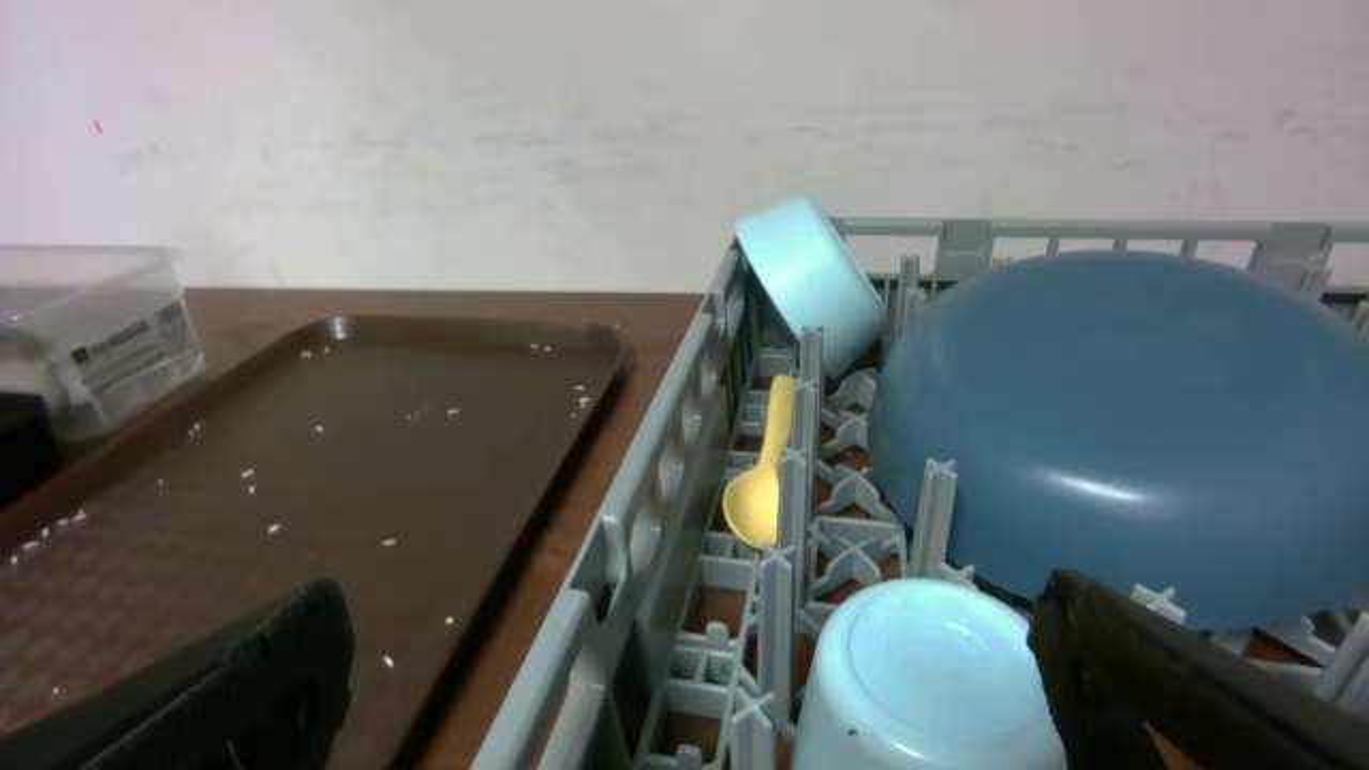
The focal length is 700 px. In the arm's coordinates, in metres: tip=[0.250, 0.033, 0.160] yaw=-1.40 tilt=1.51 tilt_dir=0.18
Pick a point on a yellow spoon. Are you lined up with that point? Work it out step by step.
Yellow spoon: at (754, 490)
Going straight down, the gripper lands: below the picture
Gap right in the picture ≈ 0.022 m
Gap up in the picture ≈ 0.203 m
Picture right, in the arm's axes = (cos(yaw), sin(yaw)) = (cos(-1.40), sin(-1.40)) = (0.170, -0.985)
Picture up, in the arm's axes = (-sin(yaw), cos(yaw)) = (0.985, 0.170)
Move = gap right · picture right + gap up · picture up = 0.022 · (0.170, -0.985) + 0.203 · (0.985, 0.170) = (0.204, 0.013) m
New position = tip + move = (0.250, 0.033) + (0.204, 0.013) = (0.454, 0.046) m
Length of the move = √(0.204² + 0.013²) = 0.204 m
Lined up (within 0.02 m)? 0.204 ≥ 0.02, so no
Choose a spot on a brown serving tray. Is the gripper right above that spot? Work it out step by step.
Brown serving tray: at (381, 467)
Going straight down, the gripper lands: below the picture
Gap right in the picture ≈ -0.199 m
Gap up in the picture ≈ 0.280 m
Picture right, in the arm's axes = (cos(yaw), sin(yaw)) = (cos(-1.40), sin(-1.40)) = (0.170, -0.985)
Picture up, in the arm's axes = (-sin(yaw), cos(yaw)) = (0.985, 0.170)
Move = gap right · picture right + gap up · picture up = -0.199 · (0.170, -0.985) + 0.280 · (0.985, 0.170) = (0.242, 0.244) m
New position = tip + move = (0.250, 0.033) + (0.242, 0.244) = (0.492, 0.277) m
Length of the move = √(0.242² + 0.244²) = 0.344 m
Lined up (within 0.02 m)? 0.344 ≥ 0.02, so no
